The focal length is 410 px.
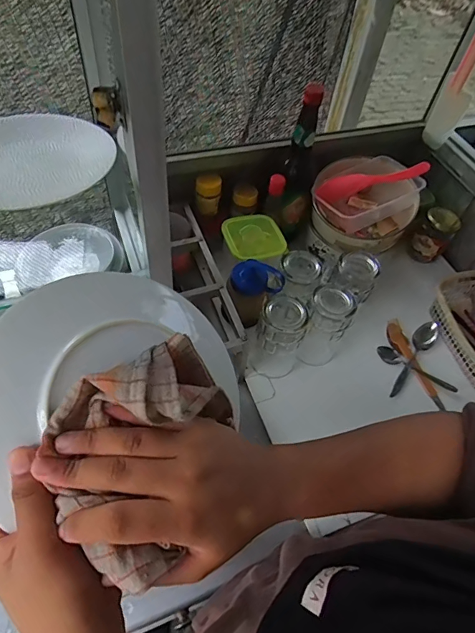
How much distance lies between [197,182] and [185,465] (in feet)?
1.844

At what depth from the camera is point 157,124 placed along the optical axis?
27.1 cm

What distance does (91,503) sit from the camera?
23.6cm

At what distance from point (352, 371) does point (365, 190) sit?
1.139 feet

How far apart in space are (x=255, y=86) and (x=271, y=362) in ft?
1.540

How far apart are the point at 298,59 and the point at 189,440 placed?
0.745 meters

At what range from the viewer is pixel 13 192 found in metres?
0.462

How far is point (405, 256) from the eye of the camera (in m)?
0.822

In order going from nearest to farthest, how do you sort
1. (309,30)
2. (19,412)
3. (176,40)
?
(19,412), (176,40), (309,30)

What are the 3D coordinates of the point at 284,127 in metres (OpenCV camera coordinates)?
(0.094, -0.384, 0.841)

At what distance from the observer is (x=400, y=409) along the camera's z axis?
65.0 cm

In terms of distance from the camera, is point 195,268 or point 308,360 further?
point 195,268

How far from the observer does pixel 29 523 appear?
0.230 metres

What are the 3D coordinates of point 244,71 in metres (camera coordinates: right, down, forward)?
(0.012, -0.404, 0.688)

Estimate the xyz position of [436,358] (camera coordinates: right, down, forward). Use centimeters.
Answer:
(33.9, 7.1, 70.0)

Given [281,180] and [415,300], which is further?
[415,300]

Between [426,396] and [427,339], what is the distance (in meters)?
0.101

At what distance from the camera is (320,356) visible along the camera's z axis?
0.684m

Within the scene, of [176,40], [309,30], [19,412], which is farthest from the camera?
[309,30]

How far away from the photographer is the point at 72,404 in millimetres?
252

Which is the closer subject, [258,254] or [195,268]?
[258,254]

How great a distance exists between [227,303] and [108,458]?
0.375 m

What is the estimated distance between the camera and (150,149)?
0.926 ft
